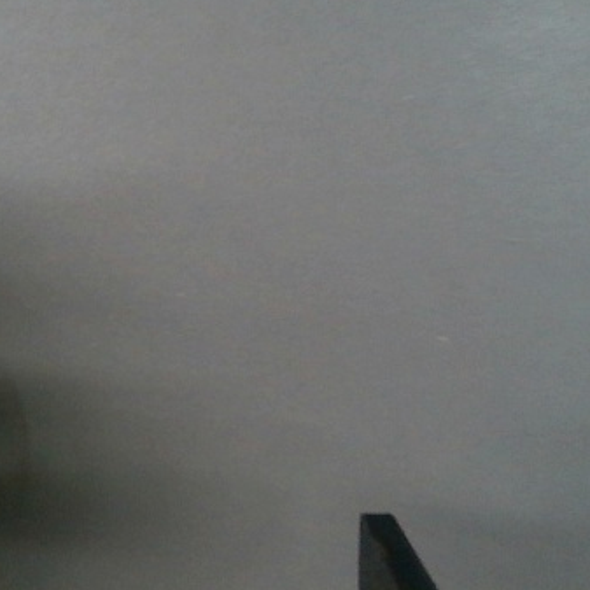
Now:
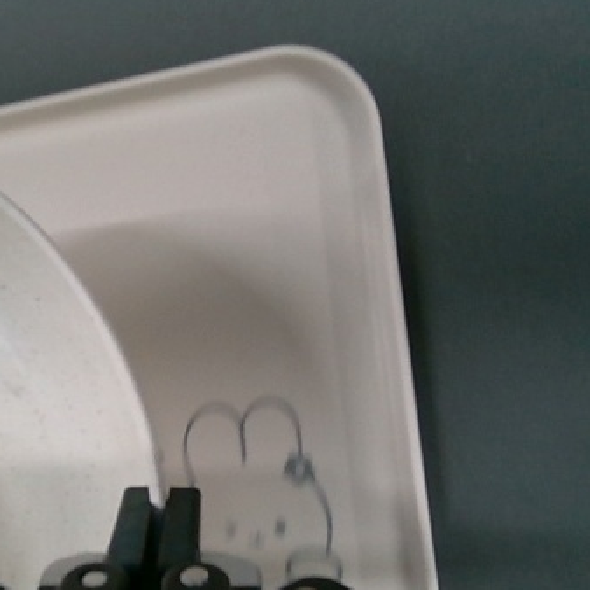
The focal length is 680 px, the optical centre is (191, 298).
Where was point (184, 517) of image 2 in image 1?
on the gripper
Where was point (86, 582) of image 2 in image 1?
on the gripper
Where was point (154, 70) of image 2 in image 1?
out of view
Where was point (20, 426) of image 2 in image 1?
out of view
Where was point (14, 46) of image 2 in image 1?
out of view
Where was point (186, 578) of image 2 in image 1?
on the gripper
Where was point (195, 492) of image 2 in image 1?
on the gripper
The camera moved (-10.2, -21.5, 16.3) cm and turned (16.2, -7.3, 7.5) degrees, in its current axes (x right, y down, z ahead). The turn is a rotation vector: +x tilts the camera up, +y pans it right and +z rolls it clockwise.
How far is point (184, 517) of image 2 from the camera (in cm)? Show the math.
Same point in image 1: it moves with the camera, so can't triangulate
Estimated depth ~ 14.6 cm
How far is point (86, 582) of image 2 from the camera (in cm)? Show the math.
Same point in image 1: it moves with the camera, so can't triangulate
Estimated depth ~ 11.8 cm
